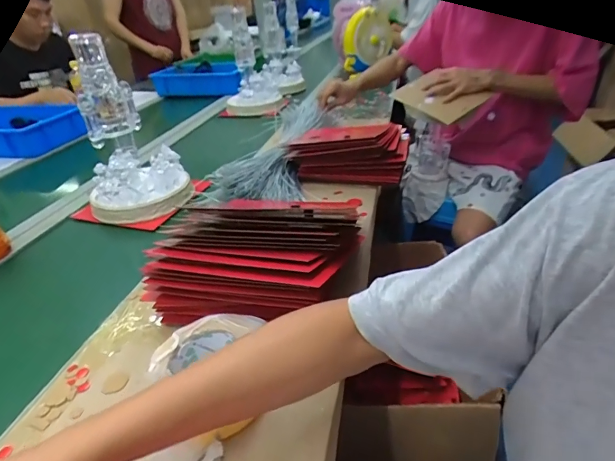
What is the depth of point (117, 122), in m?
0.70
